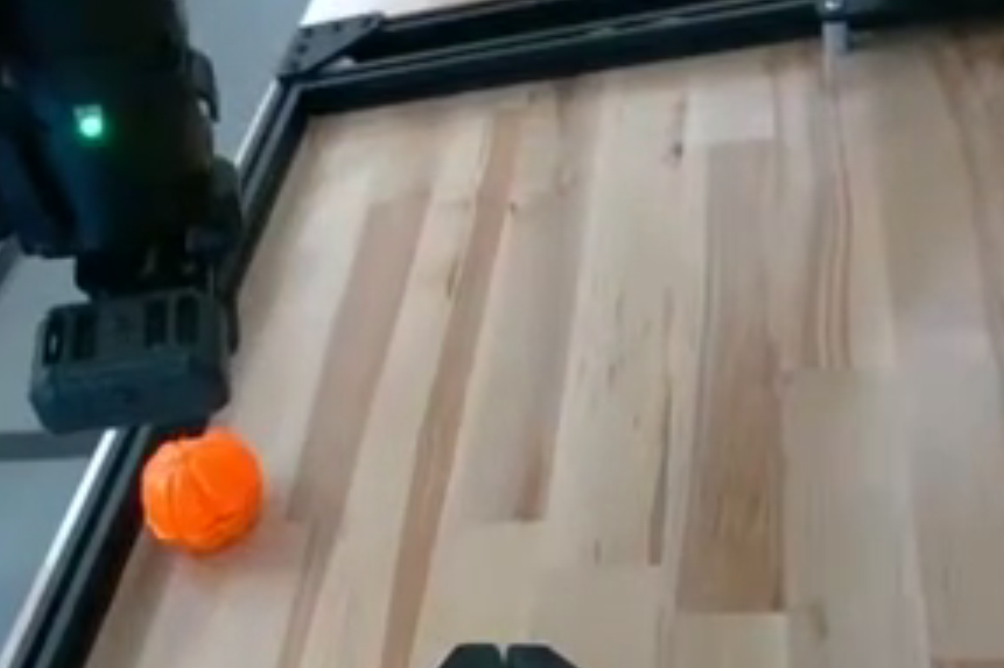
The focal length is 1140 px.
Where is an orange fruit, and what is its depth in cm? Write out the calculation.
Pixel: (204, 491)
Edge pixels: (141, 493), (264, 493)
Apparent size = 264 - 141 = 123 px
True size ≈ 5.1 cm
Depth = focal length · true size / apparent size = 1140 · 5.1 / 123 = 47.3 cm
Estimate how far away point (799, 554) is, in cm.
40.6
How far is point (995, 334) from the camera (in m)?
0.45
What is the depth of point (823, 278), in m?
0.49
